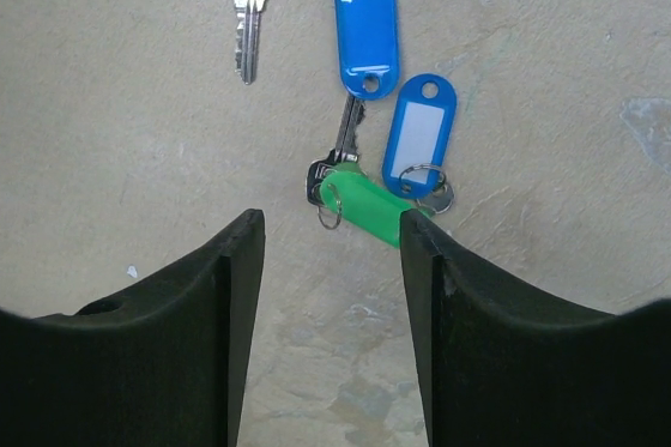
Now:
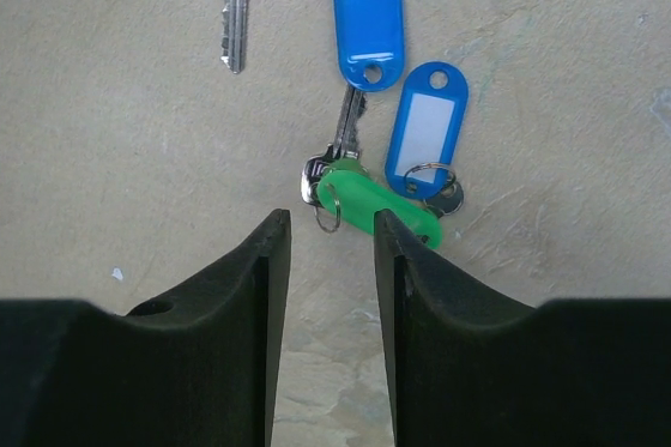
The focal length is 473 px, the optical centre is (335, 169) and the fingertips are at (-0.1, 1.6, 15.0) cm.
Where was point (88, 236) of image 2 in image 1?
[106, 235]
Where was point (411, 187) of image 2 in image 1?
[406, 188]
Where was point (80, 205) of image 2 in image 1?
[100, 206]
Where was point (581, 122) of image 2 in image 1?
[559, 128]
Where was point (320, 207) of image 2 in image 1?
[322, 206]
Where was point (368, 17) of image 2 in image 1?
[367, 34]
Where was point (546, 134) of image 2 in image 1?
[528, 139]
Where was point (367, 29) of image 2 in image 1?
[366, 45]
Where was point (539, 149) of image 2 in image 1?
[522, 152]
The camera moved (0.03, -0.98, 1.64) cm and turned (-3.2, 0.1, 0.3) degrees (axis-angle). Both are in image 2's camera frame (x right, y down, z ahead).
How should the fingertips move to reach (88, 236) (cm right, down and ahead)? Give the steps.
Match in image 1: (106, 235)
Lens distortion: small
With the camera's turn undone = (106, 235) rotated by (3.2, -0.1, -0.3) degrees = (107, 209)
Shift in y = 209 − 236 = -27 px
Pixels from centre = 209 − 169 = 40 px
Depth = (focal length × move down − pixels from centre × move ahead) ÷ shift = (473 × (-0.98) − 40 × 1.64) ÷ (-27) = (-463.54 − 65.6) ÷ (-27) = -529.14 ÷ (-27) = 19.6 cm
Right of the camera ≈ -10.4 cm
Down from the camera ≈ 2.8 cm
From the fingertips = (right, down, depth) − fingertips = (-10.4, 2.8, 19.6) − (-0.1, 1.6, 15.0) = (-10.3, 1.2, 4.6) cm
Between the fingers? no
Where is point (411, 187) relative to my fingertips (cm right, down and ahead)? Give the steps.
Match in image 1: (406, 188)
Lens distortion: small
With the camera's turn undone = (406, 188) rotated by (3.2, -0.1, -0.3) degrees = (405, 161)
Shift in y = 161 − 187 = -26 px
Pixels from centre = 161 − 169 = -8 px
Depth = (focal length × move down − pixels from centre × move ahead) ÷ shift = (473 × (-0.98) − (-8) × 1.64) ÷ (-26) = (-463.54 − (-13.12)) ÷ (-26) = -450.42 ÷ (-26) = 17.3 cm
Right of the camera = (x − centre x) × depth ÷ focal length = (411 − 335) × 17.3 ÷ 473 = 2.8 cm
Down from the camera = (y − centre y) × depth ÷ focal length = (187 − 169) × 17.3 ÷ 473 = 0.7 cm
From the fingertips = (right, down, depth) − fingertips = (2.8, 0.7, 17.3) − (-0.1, 1.6, 15.0) = (2.9, -0.9, 2.3) cm
Between the fingers? no
